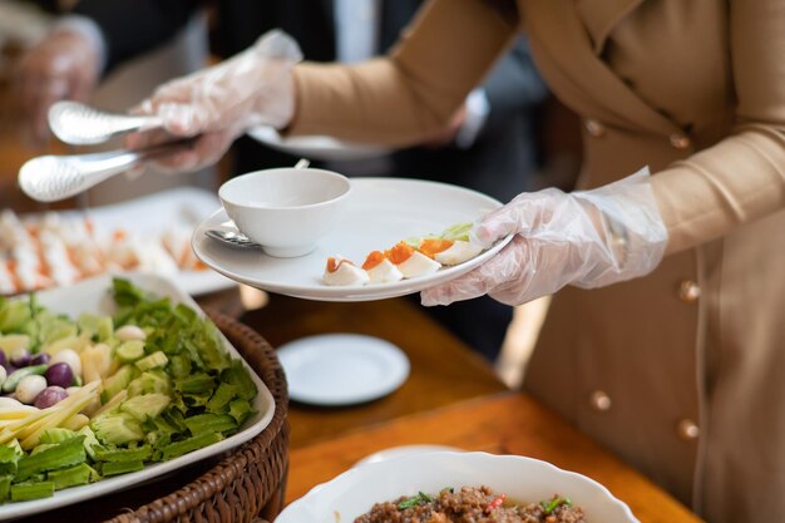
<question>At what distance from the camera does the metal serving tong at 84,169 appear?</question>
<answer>~113.9 centimetres</answer>
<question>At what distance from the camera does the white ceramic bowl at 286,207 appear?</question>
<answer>~96.6 centimetres</answer>
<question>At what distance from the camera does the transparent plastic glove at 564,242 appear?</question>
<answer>~98.7 centimetres</answer>
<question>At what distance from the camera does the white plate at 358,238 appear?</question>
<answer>~101.7 centimetres</answer>
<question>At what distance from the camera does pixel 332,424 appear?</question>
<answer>~126.1 centimetres</answer>
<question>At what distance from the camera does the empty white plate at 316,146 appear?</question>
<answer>~160.7 centimetres</answer>
